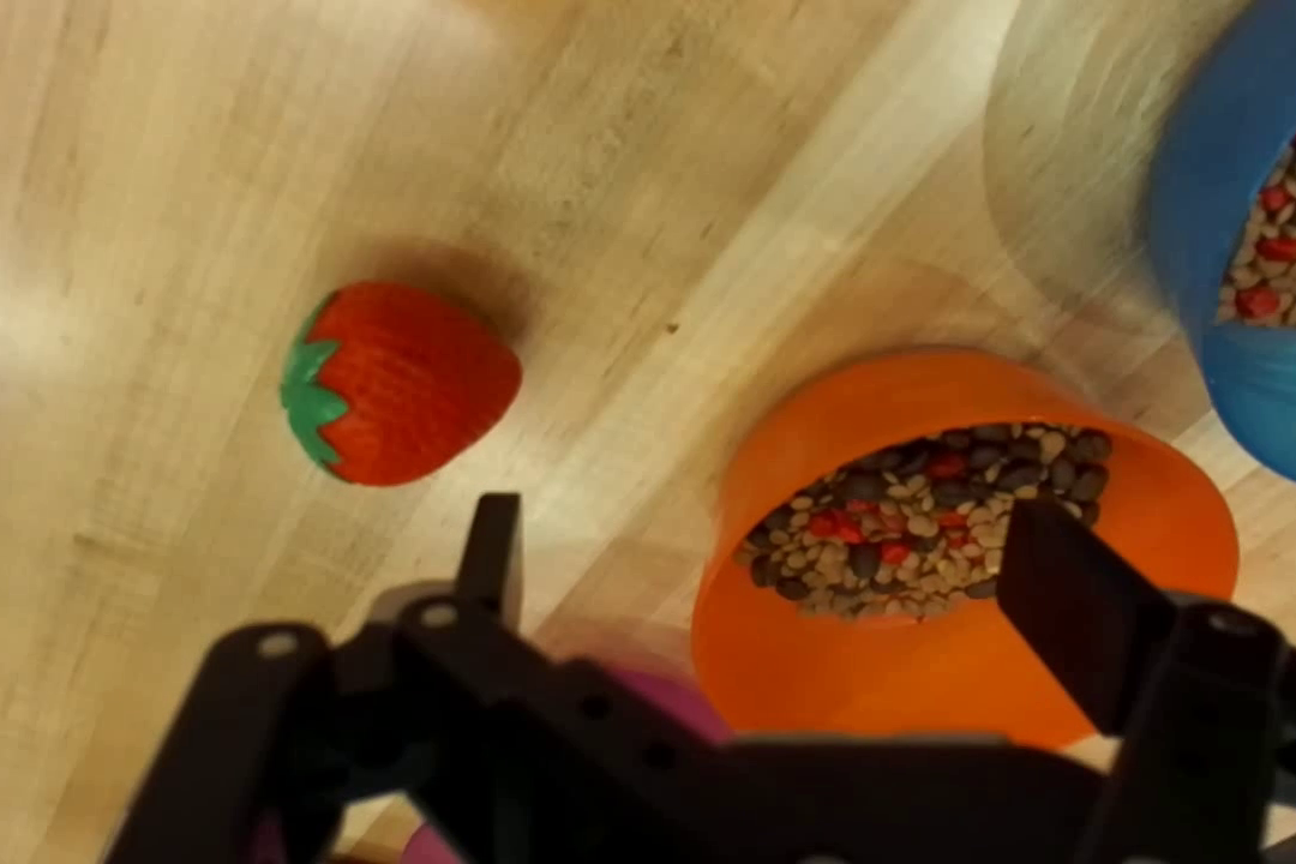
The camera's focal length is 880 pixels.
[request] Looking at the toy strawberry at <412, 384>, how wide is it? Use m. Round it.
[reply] Looks like 0.04 meters.
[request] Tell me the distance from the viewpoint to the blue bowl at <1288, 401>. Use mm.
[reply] Around 193 millimeters.
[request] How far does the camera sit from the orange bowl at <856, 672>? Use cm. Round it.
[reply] 26 centimeters from the camera.
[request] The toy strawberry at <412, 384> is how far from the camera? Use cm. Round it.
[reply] It's 18 centimeters away.
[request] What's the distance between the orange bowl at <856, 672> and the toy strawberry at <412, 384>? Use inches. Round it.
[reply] 6 inches or so.
